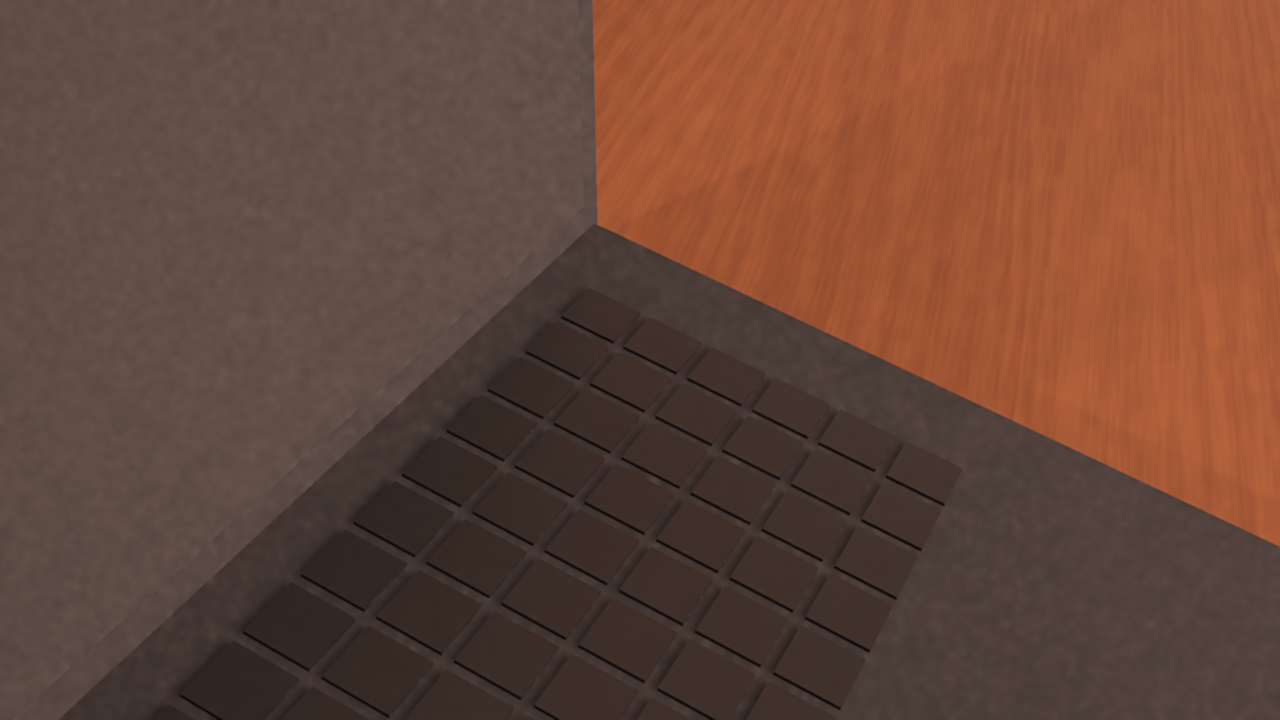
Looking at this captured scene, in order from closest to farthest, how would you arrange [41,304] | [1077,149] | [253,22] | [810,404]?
[41,304] < [253,22] < [810,404] < [1077,149]

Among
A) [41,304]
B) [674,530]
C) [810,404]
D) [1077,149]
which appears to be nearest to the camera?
[41,304]

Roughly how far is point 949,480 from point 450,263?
0.450 feet

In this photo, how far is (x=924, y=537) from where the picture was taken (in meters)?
0.365

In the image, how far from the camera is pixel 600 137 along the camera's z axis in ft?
1.639

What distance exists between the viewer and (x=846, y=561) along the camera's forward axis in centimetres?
35.3

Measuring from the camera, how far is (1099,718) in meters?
0.333

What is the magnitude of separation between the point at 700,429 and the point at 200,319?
136mm

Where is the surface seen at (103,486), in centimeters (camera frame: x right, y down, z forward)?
(-9.8, 2.3, 27.4)

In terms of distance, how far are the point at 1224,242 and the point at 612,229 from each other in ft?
0.748

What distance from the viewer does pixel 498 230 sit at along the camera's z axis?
15.21 inches

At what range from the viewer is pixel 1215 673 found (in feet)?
1.154

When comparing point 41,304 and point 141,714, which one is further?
point 141,714

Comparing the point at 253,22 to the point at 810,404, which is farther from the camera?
the point at 810,404

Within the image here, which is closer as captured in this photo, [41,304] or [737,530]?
[41,304]

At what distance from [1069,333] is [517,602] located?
0.740ft

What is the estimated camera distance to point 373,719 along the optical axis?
0.962 feet

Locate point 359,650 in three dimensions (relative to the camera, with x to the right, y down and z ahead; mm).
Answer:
(-57, 59, 304)

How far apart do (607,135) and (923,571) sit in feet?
0.676

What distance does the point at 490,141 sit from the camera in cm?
37.2

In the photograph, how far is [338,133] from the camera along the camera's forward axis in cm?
31.3

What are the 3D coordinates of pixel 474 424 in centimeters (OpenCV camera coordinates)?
(-4.0, 1.5, 36.2)

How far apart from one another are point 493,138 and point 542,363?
5.8 cm
